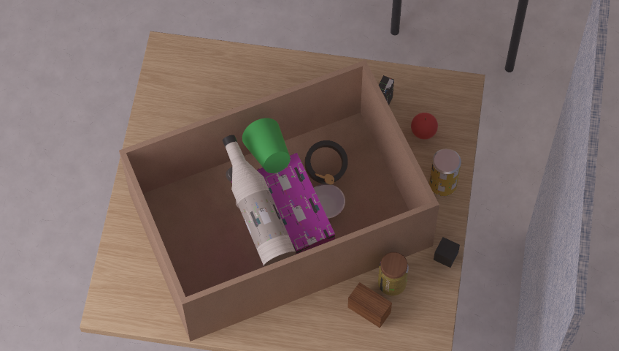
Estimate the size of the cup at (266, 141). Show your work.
Actual span ~ 12.4 cm
Edge pixels: (252, 123), (286, 166)
Span in the image = sqrt((286 - 252)**2 + (166 - 123)**2) = 55 px
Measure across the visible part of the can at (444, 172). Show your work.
Actual span ~ 6.5 cm
Edge pixels: (430, 170), (459, 174)
Span in the image = sqrt((459 - 430)**2 + (174 - 170)**2) = 29 px
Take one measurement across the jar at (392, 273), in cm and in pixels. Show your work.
Actual span ~ 6.1 cm
Edge pixels: (379, 272), (407, 275)
Span in the image = sqrt((407 - 379)**2 + (275 - 272)**2) = 28 px
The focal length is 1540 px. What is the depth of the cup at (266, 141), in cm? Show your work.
Depth = focal length * actual span / span in the image = 1540 * 12.4 / 55 = 347.2 cm
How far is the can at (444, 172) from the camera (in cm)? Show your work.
Depth = focal length * actual span / span in the image = 1540 * 6.5 / 29 = 345.2 cm
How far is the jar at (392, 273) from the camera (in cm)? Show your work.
Depth = focal length * actual span / span in the image = 1540 * 6.1 / 28 = 335.5 cm
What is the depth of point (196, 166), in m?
3.625
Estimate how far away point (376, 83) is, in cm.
351.3
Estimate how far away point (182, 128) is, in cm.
346.4
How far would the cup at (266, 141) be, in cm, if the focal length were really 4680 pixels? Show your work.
Depth = focal length * actual span / span in the image = 4680 * 12.4 / 55 = 1055.1 cm
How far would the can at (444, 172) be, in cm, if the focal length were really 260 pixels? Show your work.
Depth = focal length * actual span / span in the image = 260 * 6.5 / 29 = 58.3 cm
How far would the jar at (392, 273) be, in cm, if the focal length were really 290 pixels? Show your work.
Depth = focal length * actual span / span in the image = 290 * 6.1 / 28 = 63.2 cm
